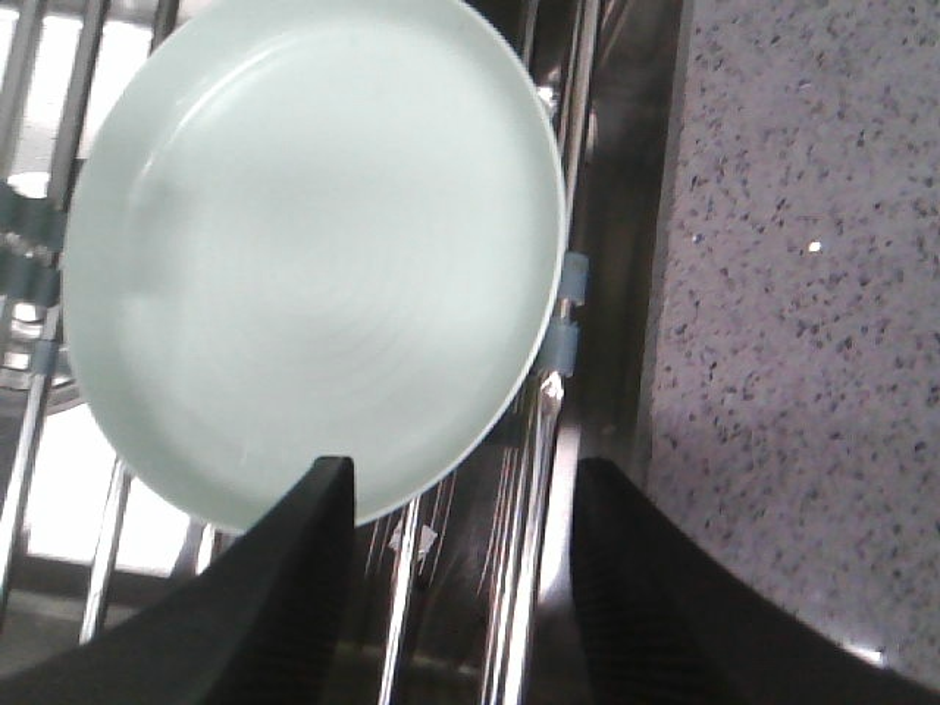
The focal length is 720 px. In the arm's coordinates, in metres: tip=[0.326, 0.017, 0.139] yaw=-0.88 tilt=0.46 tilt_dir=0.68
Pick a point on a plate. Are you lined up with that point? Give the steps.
Plate: pixel (309, 265)
Going straight down, the gripper lands at: (459, 462)
Error right in the picture ≈ -0.053 m
Error up in the picture ≈ 0.063 m
Picture right, in the arm's axes = (cos(yaw), sin(yaw)) = (cos(-0.88), sin(-0.88)) = (0.637, -0.771)
Picture up, in the arm's axes = (-sin(yaw), cos(yaw)) = (0.771, 0.637)
Move = error right × picture right + error up × picture up = -0.053 × (0.637, -0.771) + 0.063 × (0.771, 0.637) = (0.015, 0.081) m
Target = tip + move = (0.326, 0.017) + (0.015, 0.081) = (0.341, 0.098) m
Length of the move = √(0.015² + 0.081²) = 0.082 m
Lined up (within 0.02 m)? 0.082 ≥ 0.02, so no
